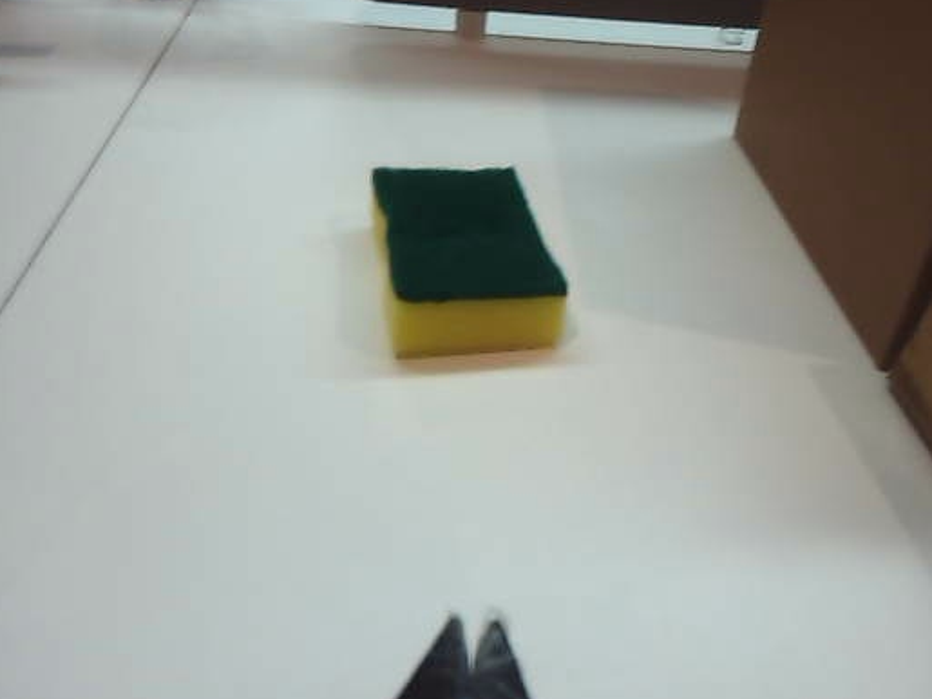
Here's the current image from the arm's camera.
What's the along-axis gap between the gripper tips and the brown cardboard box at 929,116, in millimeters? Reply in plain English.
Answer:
Measured along the approach axis, the fingertips are short of the brown cardboard box at 929,116 by 254 millimeters.
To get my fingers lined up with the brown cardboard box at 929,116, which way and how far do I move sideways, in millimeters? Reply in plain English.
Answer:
The arm's lateral step to align the jaws with the brown cardboard box at 929,116 is 152 millimeters right.
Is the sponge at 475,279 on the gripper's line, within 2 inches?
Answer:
No.
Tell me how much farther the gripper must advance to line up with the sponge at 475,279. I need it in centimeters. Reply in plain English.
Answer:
Looking down the gripper's axis, the fingertips are behind the sponge at 475,279 by 22.6 centimeters.
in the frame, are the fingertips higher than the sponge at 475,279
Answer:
No.
